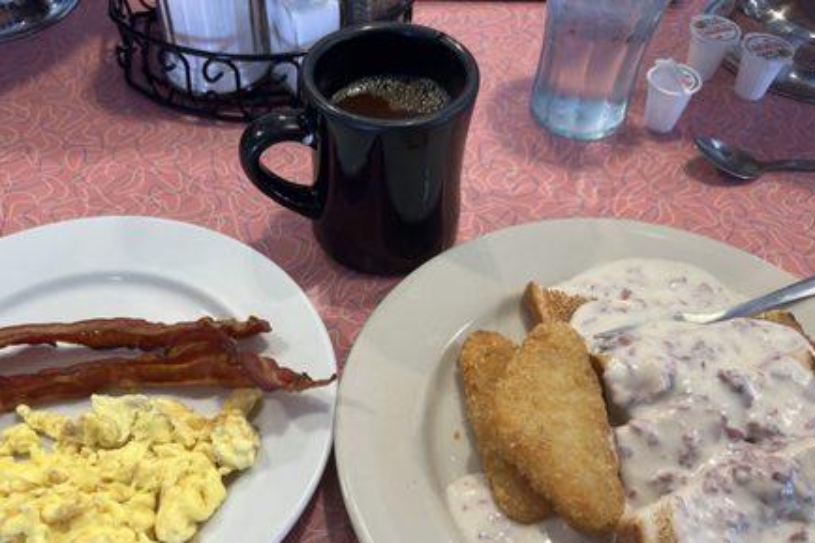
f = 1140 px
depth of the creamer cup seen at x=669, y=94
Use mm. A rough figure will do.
565 millimetres

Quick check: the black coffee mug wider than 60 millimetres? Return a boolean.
true

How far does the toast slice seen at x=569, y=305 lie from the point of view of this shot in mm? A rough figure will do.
466 millimetres

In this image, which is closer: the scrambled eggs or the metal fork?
the scrambled eggs

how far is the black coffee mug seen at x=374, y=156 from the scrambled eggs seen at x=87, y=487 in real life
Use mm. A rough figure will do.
166 millimetres

